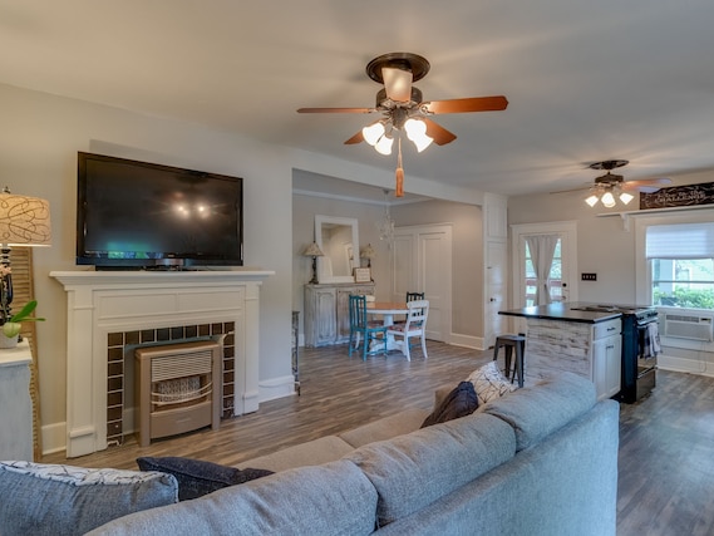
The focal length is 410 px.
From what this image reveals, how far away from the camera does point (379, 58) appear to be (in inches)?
91.2

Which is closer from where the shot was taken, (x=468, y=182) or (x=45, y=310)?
(x=45, y=310)

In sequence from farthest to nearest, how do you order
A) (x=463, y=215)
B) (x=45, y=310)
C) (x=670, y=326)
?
(x=463, y=215) → (x=670, y=326) → (x=45, y=310)

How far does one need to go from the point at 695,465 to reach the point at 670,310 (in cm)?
331

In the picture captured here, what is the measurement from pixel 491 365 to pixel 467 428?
35.3 inches

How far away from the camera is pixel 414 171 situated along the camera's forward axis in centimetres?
524

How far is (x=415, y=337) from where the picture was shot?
262 inches

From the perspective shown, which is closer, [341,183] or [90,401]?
[90,401]

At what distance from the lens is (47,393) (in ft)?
9.31

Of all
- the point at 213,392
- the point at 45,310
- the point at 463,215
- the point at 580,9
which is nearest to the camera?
the point at 580,9

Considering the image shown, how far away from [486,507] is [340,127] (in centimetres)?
307

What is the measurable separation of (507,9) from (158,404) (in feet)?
11.1

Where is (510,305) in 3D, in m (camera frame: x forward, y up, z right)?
(7.12, -0.66, 2.66)

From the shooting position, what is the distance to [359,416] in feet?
12.1

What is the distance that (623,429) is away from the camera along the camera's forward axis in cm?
349

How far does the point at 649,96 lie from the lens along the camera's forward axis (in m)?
2.93

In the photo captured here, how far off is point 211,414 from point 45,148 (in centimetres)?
233

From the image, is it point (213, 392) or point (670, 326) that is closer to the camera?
point (213, 392)

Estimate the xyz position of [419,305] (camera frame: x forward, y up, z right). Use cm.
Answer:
(599, -55, 92)

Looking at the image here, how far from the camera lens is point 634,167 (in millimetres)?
5029

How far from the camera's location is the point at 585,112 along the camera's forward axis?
3.22 m

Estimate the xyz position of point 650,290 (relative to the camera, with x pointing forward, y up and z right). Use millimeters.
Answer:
(5708, -313, 4060)

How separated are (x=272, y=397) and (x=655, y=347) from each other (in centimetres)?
411
